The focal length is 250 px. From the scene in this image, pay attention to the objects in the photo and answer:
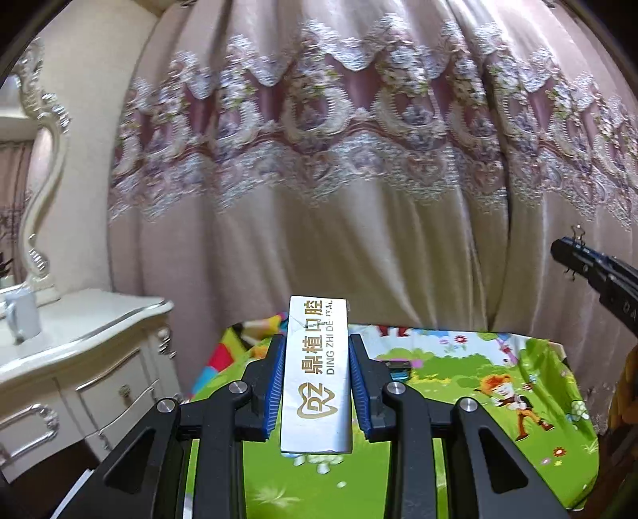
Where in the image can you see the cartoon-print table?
[486,414]

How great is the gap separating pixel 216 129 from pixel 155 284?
515mm

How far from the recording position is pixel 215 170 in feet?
2.04

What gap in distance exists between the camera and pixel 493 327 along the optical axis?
0.66m

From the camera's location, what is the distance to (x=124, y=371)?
38.4cm

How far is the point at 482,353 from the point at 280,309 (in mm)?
673

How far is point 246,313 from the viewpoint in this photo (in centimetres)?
73.3

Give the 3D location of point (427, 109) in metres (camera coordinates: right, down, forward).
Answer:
(0.304, -0.447, 0.500)

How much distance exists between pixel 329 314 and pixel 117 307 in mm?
588

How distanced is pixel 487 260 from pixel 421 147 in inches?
14.94

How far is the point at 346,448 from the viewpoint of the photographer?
0.08 m

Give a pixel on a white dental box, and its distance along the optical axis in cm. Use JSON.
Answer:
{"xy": [317, 379], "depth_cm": 9.5}

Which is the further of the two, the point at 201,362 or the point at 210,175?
the point at 201,362

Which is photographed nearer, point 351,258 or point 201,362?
point 351,258

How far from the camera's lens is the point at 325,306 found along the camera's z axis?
120mm

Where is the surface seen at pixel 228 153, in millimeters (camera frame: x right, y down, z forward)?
(-247, -346, 609)

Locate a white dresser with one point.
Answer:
[80,331]

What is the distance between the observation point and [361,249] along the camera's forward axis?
667 millimetres

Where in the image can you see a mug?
[24, 319]

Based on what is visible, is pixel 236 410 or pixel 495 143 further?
pixel 495 143

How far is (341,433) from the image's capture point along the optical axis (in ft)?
0.27
